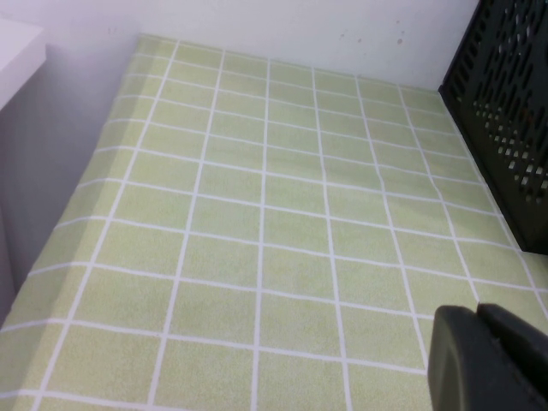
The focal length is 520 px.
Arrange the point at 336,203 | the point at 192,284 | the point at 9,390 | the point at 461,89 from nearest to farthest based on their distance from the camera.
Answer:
the point at 9,390 → the point at 192,284 → the point at 336,203 → the point at 461,89

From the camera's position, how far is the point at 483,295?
1.081 feet

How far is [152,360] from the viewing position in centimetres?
24.9

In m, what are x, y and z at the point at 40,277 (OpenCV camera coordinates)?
(-0.127, 0.037, 0.284)

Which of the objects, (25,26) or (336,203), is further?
(25,26)

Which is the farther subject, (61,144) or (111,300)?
(61,144)

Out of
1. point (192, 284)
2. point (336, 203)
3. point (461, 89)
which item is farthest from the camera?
point (461, 89)

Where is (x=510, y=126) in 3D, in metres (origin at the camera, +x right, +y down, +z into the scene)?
(0.186, -0.066, 0.416)

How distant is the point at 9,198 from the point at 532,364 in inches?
27.09

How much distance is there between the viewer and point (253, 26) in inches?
20.75

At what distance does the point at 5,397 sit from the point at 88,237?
10.5 centimetres

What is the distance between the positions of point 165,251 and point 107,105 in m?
0.328

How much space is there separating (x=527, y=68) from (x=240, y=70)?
256mm

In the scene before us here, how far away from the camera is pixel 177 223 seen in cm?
32.9

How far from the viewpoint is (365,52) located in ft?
1.785

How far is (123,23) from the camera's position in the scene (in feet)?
1.723

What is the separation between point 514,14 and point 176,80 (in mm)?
295

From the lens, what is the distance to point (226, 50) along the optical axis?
544 mm

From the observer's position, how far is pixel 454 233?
0.375 meters

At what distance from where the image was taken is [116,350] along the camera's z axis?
25.0 cm

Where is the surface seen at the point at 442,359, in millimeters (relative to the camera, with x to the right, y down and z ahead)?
(34, 31, 108)

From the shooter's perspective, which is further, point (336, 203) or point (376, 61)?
point (376, 61)

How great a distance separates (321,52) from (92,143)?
284 millimetres
